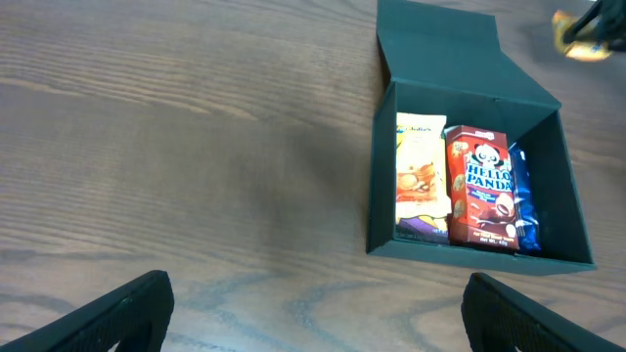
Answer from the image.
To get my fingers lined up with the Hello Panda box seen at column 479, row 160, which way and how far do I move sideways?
It's 0.186 m to the right.

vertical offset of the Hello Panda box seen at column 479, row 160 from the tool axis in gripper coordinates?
It's 0.069 m down in the gripper's frame.

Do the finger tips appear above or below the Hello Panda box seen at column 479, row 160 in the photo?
In the photo, the finger tips are below the Hello Panda box seen at column 479, row 160.

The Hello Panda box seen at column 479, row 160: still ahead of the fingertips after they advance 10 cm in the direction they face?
yes

